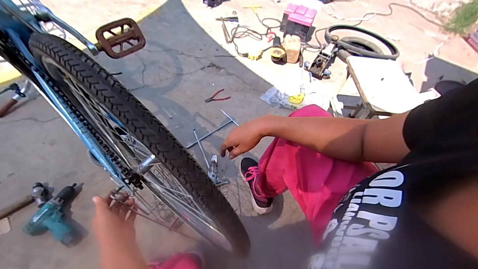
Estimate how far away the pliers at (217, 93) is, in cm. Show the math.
Opposite edges: (204, 101), (230, 97)
Real span across the line of sight ≈ 15.6 cm
Span in pixels = √((230 - 204)² + (101 - 97)²) = 26 px
Focal length ≈ 210 px
Distance = focal length × real span / span in pixels = 210 × 15.6 / 26 = 126.0 cm
